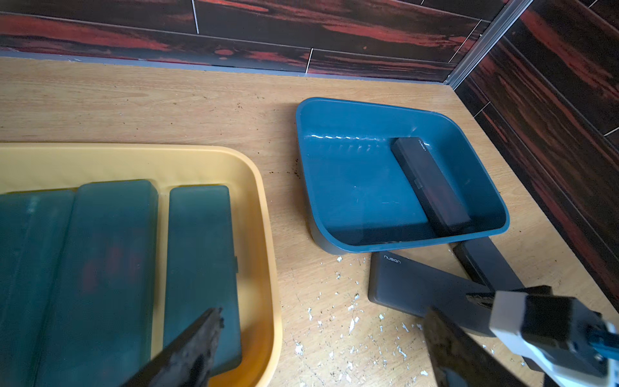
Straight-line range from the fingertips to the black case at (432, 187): 38.3 cm.
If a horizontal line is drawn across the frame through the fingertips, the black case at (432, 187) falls above it.
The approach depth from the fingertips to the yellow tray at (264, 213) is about 14.7 cm.
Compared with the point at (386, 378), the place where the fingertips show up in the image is higher.
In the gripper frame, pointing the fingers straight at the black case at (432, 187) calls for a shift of 21.6 cm right and 8.2 cm down.
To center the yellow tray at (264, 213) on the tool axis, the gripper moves 5.8 cm left and 4.0 cm down.
